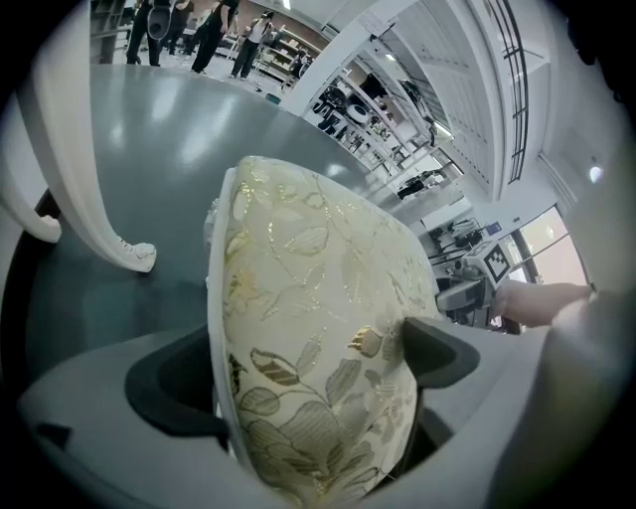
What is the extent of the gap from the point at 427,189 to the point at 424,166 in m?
1.402

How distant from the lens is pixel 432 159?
4.396m

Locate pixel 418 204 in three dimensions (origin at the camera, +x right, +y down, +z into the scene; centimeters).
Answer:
(319.9, -154.9, 411.6)

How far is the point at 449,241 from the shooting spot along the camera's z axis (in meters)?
4.037

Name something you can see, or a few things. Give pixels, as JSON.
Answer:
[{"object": "seat", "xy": [308, 297]}]

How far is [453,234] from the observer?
3953mm

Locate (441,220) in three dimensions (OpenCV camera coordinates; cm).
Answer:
(413.2, -110.0, 412.4)

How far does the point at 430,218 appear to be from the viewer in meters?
4.322

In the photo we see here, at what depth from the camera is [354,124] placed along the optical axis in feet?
5.262

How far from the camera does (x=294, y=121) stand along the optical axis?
1.233 m

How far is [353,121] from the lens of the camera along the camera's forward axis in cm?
156.0

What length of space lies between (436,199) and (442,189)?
0.461 meters

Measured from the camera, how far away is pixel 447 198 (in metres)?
3.824
